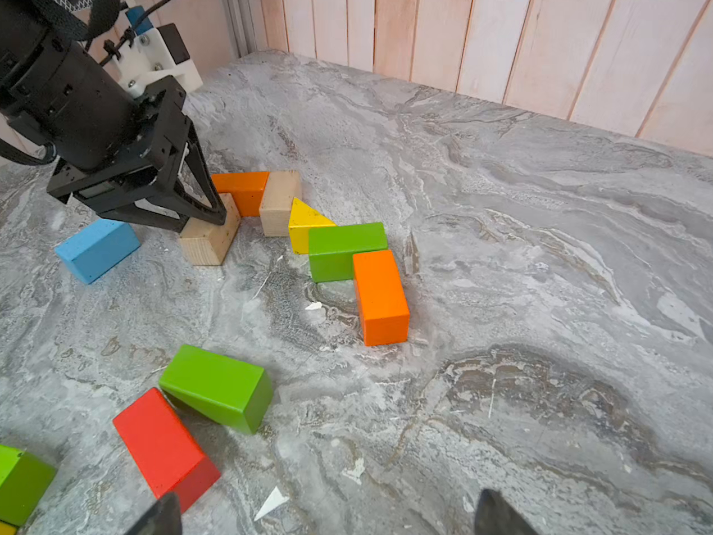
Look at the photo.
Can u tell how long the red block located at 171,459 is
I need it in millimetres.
~63 millimetres.
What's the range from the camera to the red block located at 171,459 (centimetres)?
~19.8 centimetres.
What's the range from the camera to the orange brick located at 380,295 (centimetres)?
~25.4 centimetres.
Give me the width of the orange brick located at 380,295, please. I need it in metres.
~0.031 metres.
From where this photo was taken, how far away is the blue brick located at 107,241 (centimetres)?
~32.9 centimetres.
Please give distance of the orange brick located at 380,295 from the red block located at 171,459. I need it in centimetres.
~15.3 centimetres.
